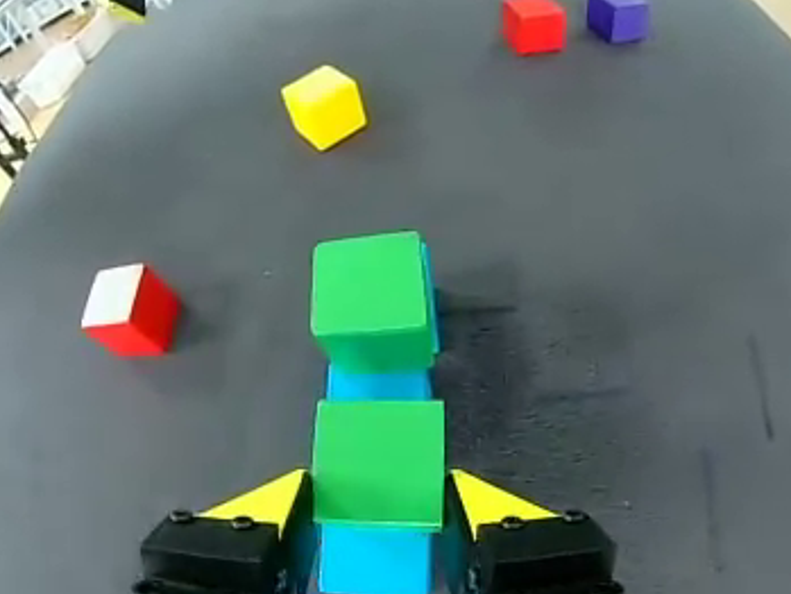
Under the convention that brightness falls off with distance from the lens in a depth image, which object shows up more dimly, the purple cube near (615, 12) or the green cube near (377, 468)? The purple cube.
If a cursor that belongs on the yellow cube near (322, 103) sat on the red cube near (132, 309) instead, which way would it be off, left or right? Left.
A box must be placed so both the purple cube near (615, 12) and the green cube near (377, 468) are to its left in the image. Which one should it sit just beside, the purple cube near (615, 12) or the green cube near (377, 468)? The purple cube.
If you sort the purple cube near (615, 12) and the green cube near (377, 468) by negative x ascending, which is at index 0, the green cube near (377, 468) or the purple cube near (615, 12)? The purple cube.
A curtain drawn across the picture starting from the right side would cover which first, the red cube near (132, 309) or the yellow cube near (322, 103)? The yellow cube.
Cutting a taut straight cable from the camera to each object, which object, the green cube near (377, 468) or the yellow cube near (322, 103), gets the longer cable? The yellow cube.
